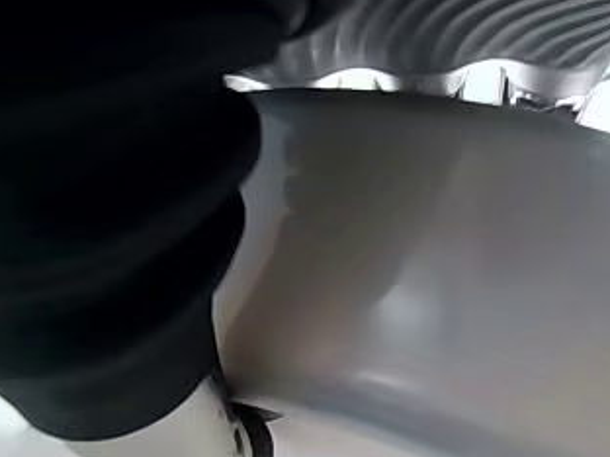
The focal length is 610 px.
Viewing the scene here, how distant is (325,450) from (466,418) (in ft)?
0.110

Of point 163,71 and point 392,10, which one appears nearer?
point 163,71

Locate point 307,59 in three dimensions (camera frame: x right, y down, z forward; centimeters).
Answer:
(0.1, -2.5, 10.1)

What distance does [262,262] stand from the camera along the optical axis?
0.321ft

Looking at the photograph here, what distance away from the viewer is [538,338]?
0.081 metres

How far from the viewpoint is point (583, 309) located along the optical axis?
8.0 centimetres

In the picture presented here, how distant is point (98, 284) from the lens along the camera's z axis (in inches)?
2.55

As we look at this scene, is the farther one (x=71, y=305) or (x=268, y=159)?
(x=268, y=159)

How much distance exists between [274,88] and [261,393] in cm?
4.7

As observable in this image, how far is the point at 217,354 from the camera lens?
91 millimetres

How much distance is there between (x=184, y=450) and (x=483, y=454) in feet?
0.145

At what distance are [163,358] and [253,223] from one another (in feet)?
0.095

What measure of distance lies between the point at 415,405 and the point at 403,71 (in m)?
0.051

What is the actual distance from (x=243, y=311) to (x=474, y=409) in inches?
1.55

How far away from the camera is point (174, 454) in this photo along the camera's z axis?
0.289ft

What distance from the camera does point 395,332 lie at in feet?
0.285

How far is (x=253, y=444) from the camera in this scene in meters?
0.103

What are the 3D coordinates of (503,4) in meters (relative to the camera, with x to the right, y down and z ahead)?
(0.027, -0.030, 0.091)

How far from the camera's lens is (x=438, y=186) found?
0.088m

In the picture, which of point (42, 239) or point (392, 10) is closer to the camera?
point (42, 239)

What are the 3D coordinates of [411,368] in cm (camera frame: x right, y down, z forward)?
(1.5, 2.0, 8.5)
